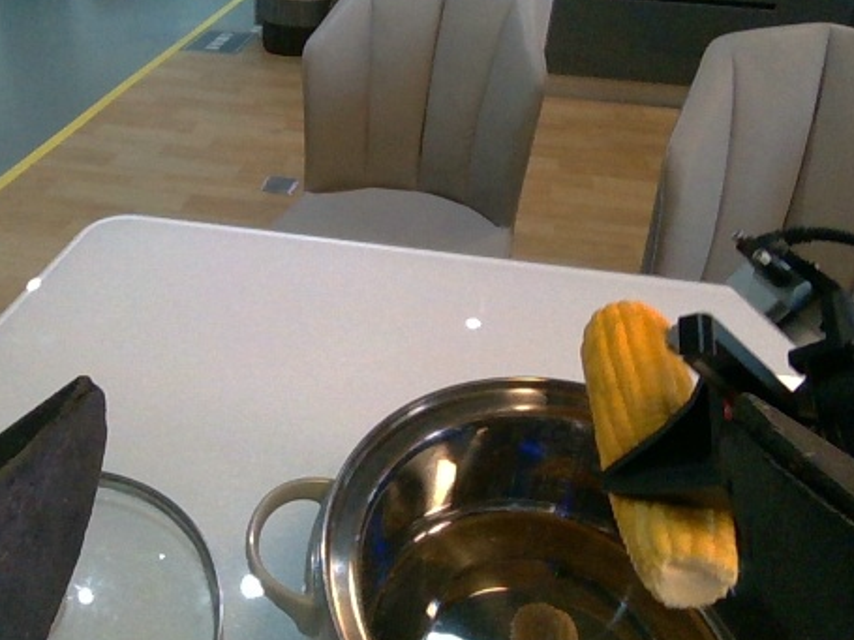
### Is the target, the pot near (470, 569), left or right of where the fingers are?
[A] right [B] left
[A] right

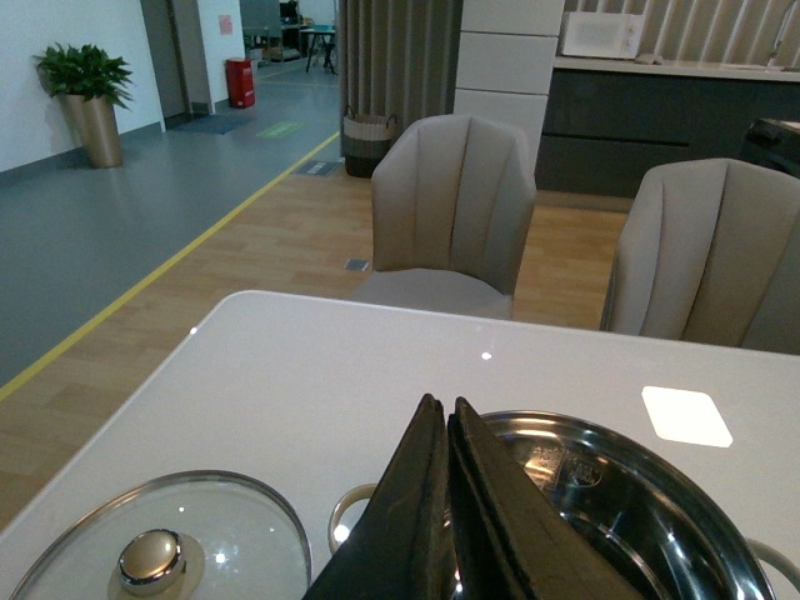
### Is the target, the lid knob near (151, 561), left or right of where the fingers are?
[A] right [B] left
[B] left

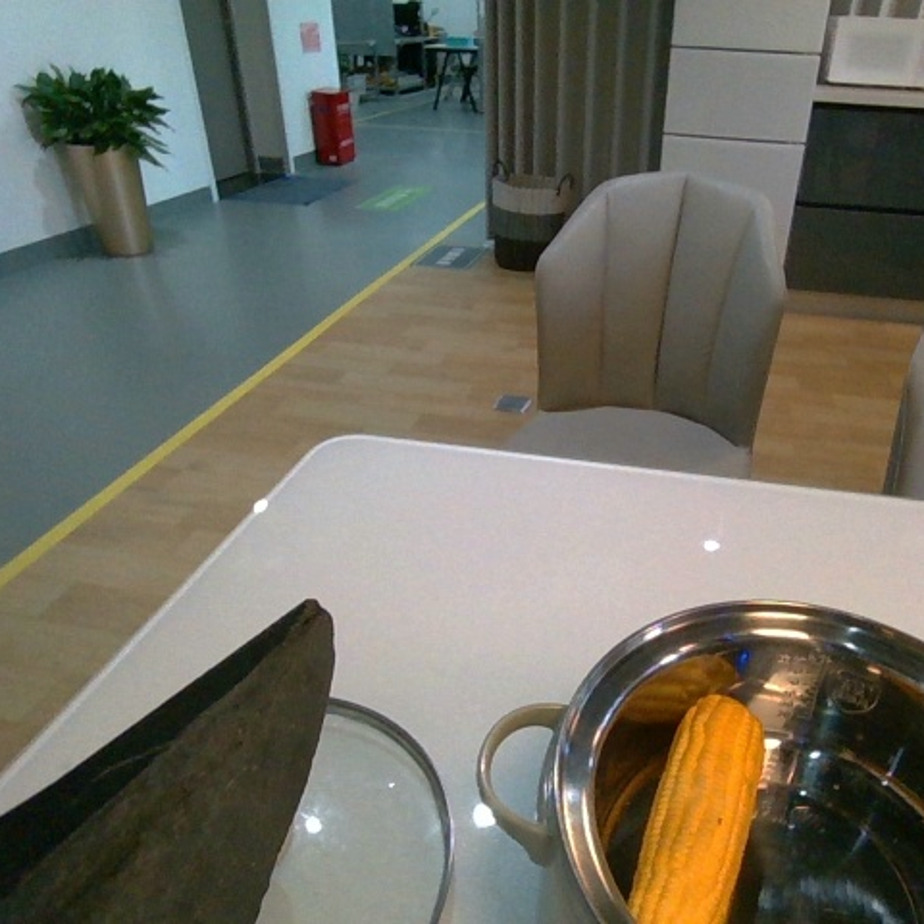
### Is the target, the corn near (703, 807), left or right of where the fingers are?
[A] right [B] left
[A] right

